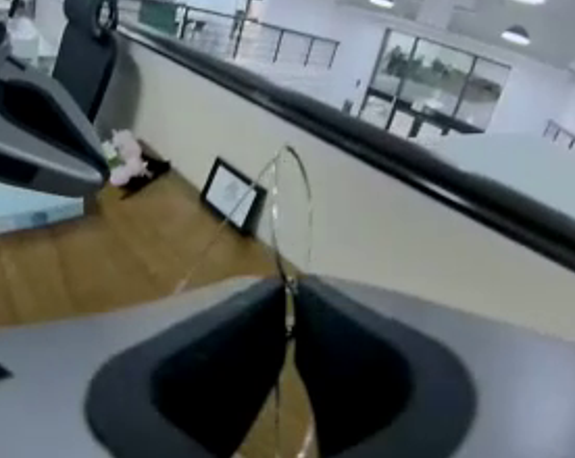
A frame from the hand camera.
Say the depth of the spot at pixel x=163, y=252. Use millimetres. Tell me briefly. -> Around 589 millimetres.
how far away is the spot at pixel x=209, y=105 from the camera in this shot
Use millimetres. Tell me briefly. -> Depth: 677 millimetres.
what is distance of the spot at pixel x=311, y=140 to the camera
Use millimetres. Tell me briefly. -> 544 millimetres, roughly.
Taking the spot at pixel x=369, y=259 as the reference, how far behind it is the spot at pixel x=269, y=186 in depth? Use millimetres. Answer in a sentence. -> My estimate is 83 millimetres.
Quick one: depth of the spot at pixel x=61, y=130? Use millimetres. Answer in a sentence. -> It's about 188 millimetres away.
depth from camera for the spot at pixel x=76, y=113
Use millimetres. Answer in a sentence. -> I'd say 196 millimetres.
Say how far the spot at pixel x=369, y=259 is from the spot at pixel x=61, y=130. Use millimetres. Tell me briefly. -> Approximately 486 millimetres.
